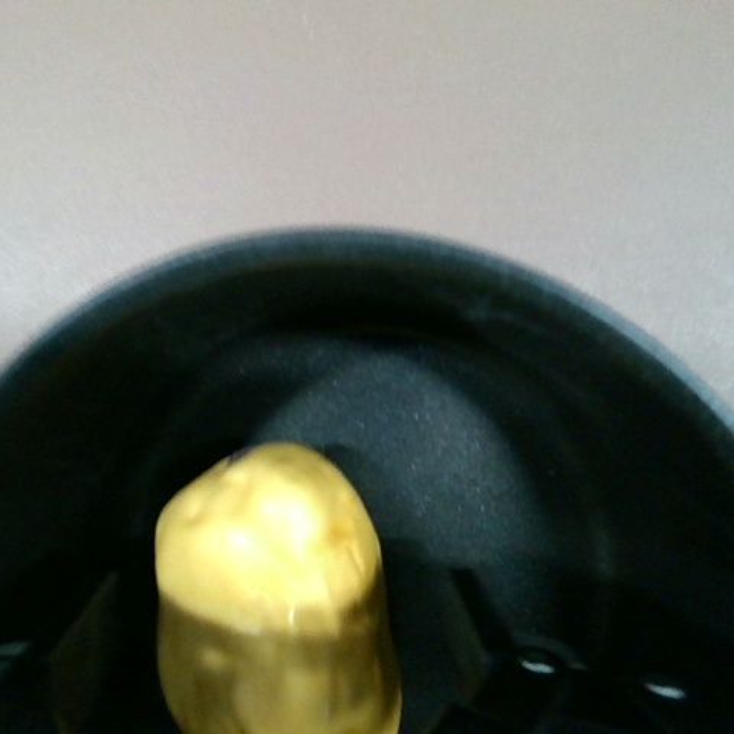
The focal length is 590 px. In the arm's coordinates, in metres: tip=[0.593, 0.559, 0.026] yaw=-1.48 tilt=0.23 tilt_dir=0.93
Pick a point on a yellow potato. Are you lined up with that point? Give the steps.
Yellow potato: at (274, 565)
Spot straight below the gripper: (282, 584)
Error right in the picture ≈ 0.005 m
Error up in the picture ≈ 0.015 m
Picture right, in the arm's axes = (cos(yaw), sin(yaw)) = (cos(-1.48), sin(-1.48)) = (0.091, -0.996)
Picture up, in the arm's axes = (-sin(yaw), cos(yaw)) = (0.996, 0.091)
Move = error right × picture right + error up × picture up = 0.005 × (0.091, -0.996) + 0.015 × (0.996, 0.091) = (0.015, -0.004) m
New position = tip + move = (0.593, 0.559) + (0.015, -0.004) = (0.608, 0.555) m
Length of the move = √(0.015² + (-0.004)²) = 0.016 m
Lined up (within 0.02 m)? 0.016 < 0.02, so yes
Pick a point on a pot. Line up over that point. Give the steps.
Pot: at (561, 461)
Spot straight below the gripper: (282, 584)
Error right in the picture ≈ 0.078 m
Error up in the picture ≈ 0.033 m
Picture right, in the arm's axes = (cos(yaw), sin(yaw)) = (cos(-1.48), sin(-1.48)) = (0.091, -0.996)
Picture up, in the arm's axes = (-sin(yaw), cos(yaw)) = (0.996, 0.091)
Move = error right × picture right + error up × picture up = 0.078 × (0.091, -0.996) + 0.033 × (0.996, 0.091) = (0.040, -0.075) m
New position = tip + move = (0.593, 0.559) + (0.040, -0.075) = (0.633, 0.484) m
Length of the move = √(0.040² + (-0.075)²) = 0.085 m
Lined up to begin with (within 0.02 m)? 0.085 ≥ 0.02, so no
